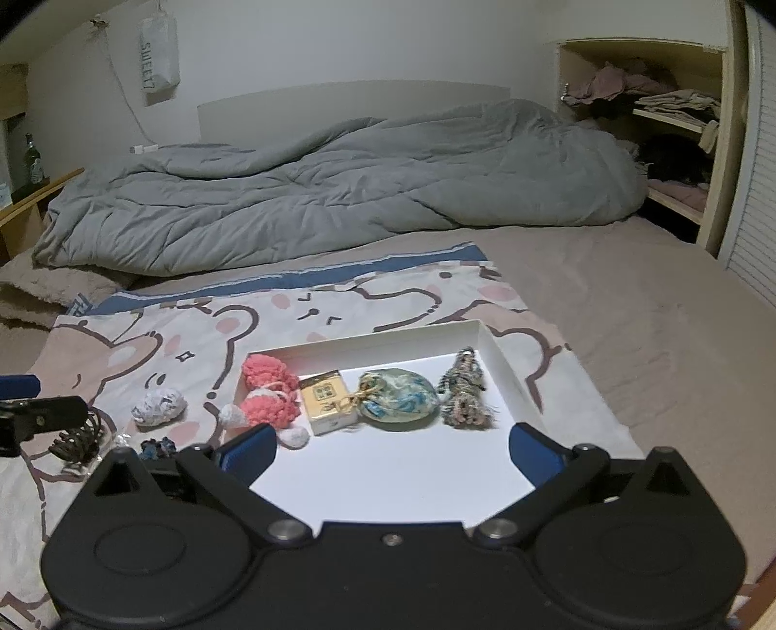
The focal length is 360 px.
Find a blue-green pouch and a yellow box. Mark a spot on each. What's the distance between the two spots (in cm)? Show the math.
Blue-green pouch: pixel (403, 398), depth ≈ 37.5 cm
Yellow box: pixel (326, 400), depth ≈ 39.6 cm
Difference across the image ≈ 8.6 cm
Depth difference = 39.6 − 37.5 = 2.1 cm
Distance = √(difference across the image² + depth difference²) = √(8.6² + 2.1²) = 8.9 cm
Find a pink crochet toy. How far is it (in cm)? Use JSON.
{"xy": [269, 393], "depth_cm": 38.7}
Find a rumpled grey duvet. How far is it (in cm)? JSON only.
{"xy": [340, 194], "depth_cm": 80.8}
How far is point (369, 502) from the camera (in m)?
0.320
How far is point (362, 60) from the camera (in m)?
0.981
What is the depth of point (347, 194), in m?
0.807
